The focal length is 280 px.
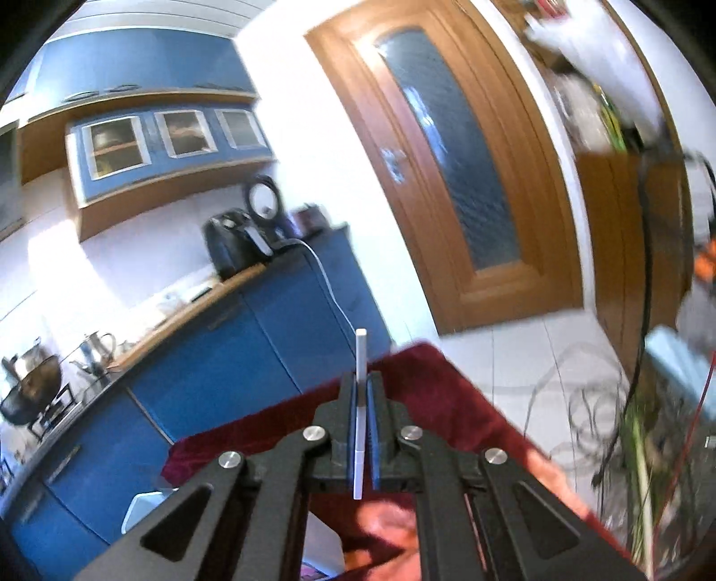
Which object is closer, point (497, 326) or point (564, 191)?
point (564, 191)

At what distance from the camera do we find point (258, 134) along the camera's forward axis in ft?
4.07

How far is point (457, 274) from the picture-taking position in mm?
1305

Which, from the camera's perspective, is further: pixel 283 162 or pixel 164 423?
pixel 283 162

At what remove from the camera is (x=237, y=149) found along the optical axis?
43.33 inches

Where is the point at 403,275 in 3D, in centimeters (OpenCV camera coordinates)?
(24.1, -18.5, 144.5)

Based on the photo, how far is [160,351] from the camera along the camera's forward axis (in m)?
0.56

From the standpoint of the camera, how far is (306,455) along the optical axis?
67 millimetres

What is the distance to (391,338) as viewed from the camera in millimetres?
1673

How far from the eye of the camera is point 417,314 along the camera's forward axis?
5.028 ft

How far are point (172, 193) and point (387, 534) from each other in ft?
4.55

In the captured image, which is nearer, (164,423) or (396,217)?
(164,423)

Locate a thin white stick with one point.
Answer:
(360,402)

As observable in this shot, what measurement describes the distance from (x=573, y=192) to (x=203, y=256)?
180.0 centimetres

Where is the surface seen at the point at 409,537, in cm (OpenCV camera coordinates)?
(4.8, 21.6, 19.0)

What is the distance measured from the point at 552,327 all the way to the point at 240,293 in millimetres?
1378

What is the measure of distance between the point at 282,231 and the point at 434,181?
0.77m

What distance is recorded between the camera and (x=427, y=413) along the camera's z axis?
0.31 meters
